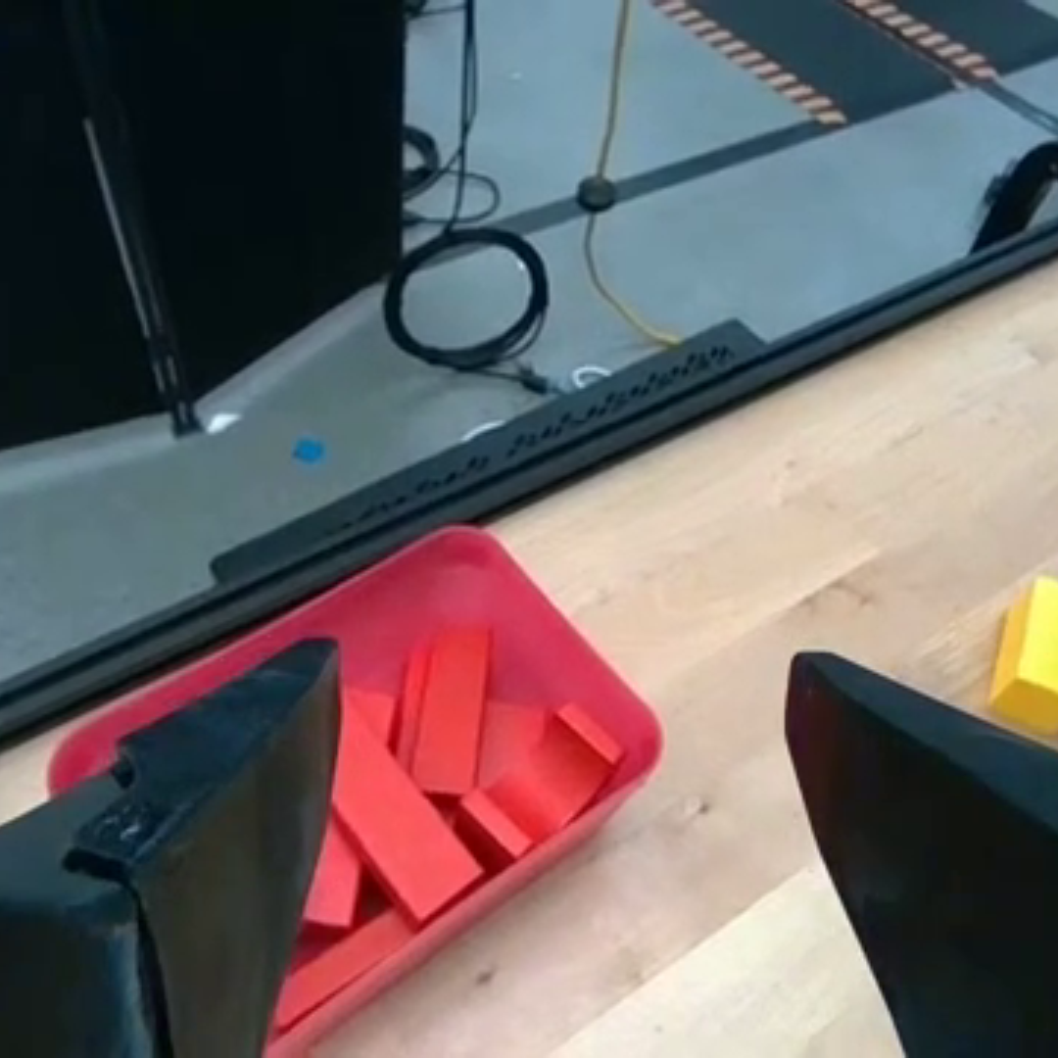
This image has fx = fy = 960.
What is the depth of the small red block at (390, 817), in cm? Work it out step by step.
True size: about 2.8 cm
Opposite edges: (356, 845), (421, 794)
Size in pixels = sqrt((421 - 356)^2 + (845 - 794)^2) = 83 px
Distance = focal length * true size / size in pixels = 960 * 2.8 / 83 = 32.4 cm
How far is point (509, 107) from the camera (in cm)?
226.2
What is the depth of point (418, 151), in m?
2.089
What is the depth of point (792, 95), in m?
2.345
